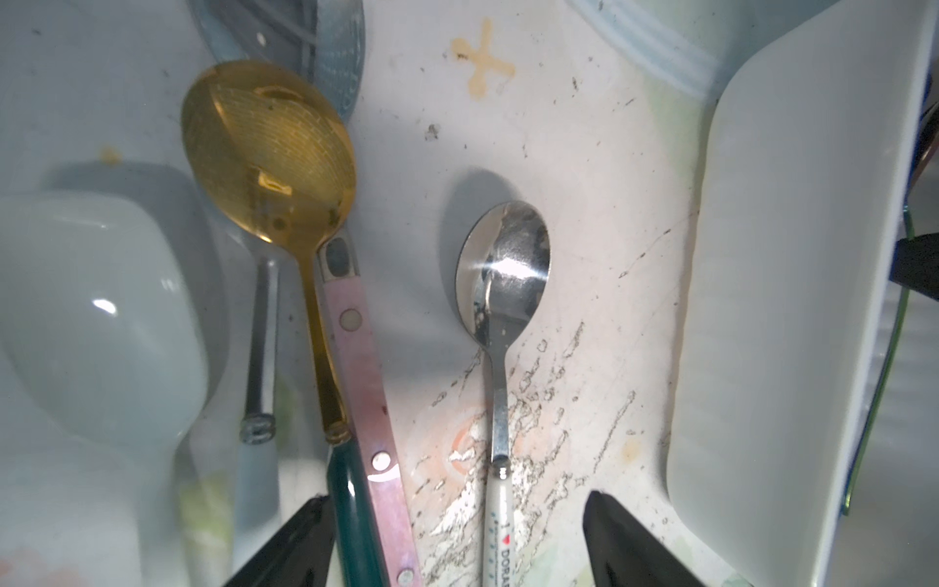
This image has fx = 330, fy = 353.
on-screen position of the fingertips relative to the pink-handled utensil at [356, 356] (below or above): below
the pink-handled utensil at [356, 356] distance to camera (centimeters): 10.2
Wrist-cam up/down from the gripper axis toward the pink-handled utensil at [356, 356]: up
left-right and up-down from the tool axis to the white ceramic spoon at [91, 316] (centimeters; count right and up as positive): -8.7, +5.2
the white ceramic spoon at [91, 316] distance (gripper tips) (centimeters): 10.2
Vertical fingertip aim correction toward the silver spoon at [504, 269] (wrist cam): up
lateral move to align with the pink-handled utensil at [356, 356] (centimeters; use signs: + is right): -3.2
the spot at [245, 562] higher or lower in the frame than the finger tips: lower
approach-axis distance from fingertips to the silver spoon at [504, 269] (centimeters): 3.7
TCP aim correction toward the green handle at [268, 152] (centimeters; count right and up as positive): -4.8, +8.4
